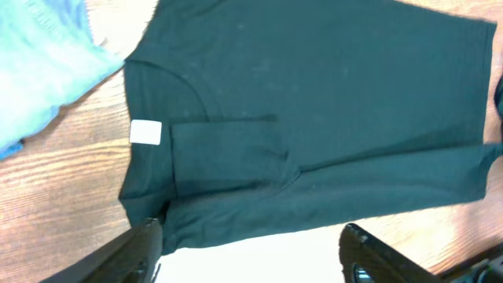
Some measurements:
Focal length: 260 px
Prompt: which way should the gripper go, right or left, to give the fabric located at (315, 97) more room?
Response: left

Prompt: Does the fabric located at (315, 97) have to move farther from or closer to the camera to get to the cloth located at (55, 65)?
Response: closer

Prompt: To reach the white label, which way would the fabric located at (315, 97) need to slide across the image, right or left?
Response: left

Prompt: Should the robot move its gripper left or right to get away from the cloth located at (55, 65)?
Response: right

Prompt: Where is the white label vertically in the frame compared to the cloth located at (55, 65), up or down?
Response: down

